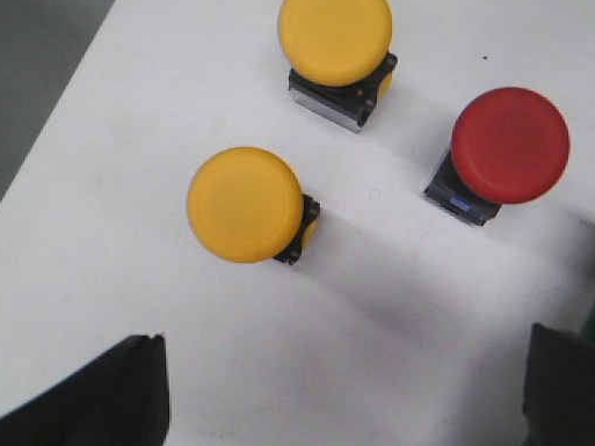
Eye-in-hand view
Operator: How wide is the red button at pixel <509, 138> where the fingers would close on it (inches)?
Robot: 1.5 inches
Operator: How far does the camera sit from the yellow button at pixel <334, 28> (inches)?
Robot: 7.5 inches
